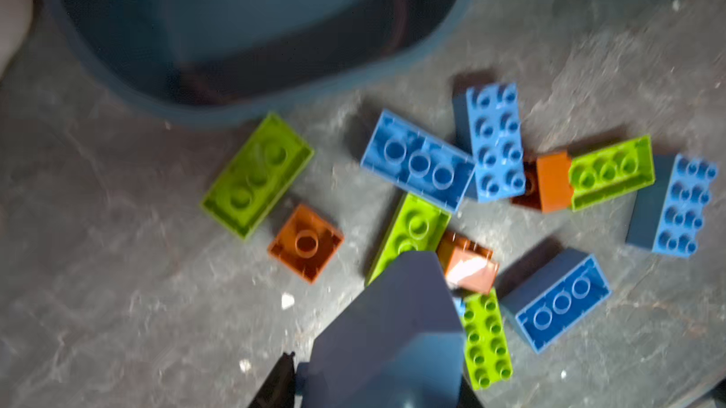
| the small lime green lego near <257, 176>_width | 3.3 cm |
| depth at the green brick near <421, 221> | 19.5 cm |
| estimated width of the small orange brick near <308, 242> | 3.2 cm |
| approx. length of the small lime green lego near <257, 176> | 6.5 cm |
